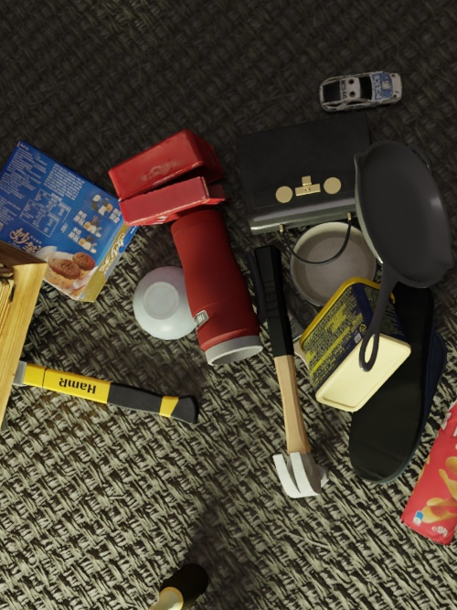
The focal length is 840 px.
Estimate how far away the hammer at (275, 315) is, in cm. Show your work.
Edges: (255, 250), (306, 497)
True size across the line of sight ≈ 33.0 cm
Size in pixels = √((306 − 255)² + (497 − 250)²) = 252 px
Distance = focal length × true size ÷ size in pixels = 840 × 33.0 ÷ 252 = 110.0 cm
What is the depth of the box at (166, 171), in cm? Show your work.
Edges: (118, 197), (219, 161)
True size across the line of sight ≈ 14.4 cm
Size in pixels = √((219 − 118)² + (197 − 161)²) = 107 px
Distance = focal length × true size ÷ size in pixels = 840 × 14.4 ÷ 107 = 113.0 cm
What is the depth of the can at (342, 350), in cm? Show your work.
Edges: (393, 306), (314, 395)
True size across the line of sight ≈ 15.0 cm
Size in pixels = √((393 − 314)² + (395 − 306)²) = 119 px
Distance = focal length × true size ÷ size in pixels = 840 × 15.0 ÷ 119 = 105.9 cm
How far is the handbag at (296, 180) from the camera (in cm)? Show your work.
Edges: (237, 167), (371, 142)
True size across the line of sight ≈ 17.9 cm
Size in pixels = √((371 − 237)² + (167 − 142)²) = 136 px
Distance = focal length × true size ÷ size in pixels = 840 × 17.9 ÷ 136 = 110.6 cm
